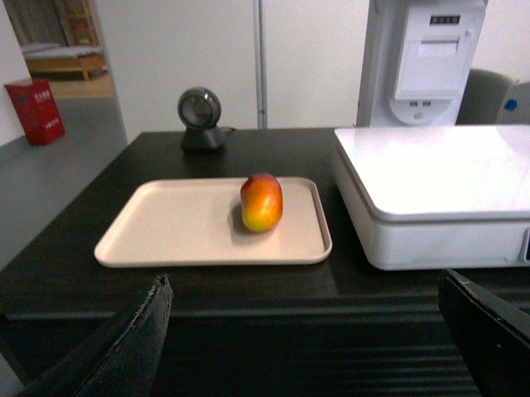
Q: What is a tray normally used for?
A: Holding or carrying items.
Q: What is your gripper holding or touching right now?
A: My gripper isn't holding or touching anything.
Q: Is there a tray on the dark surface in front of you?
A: Yes, there is a tray on the dark surface.
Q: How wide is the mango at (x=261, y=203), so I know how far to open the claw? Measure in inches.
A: That'd be about 2.3 inches.
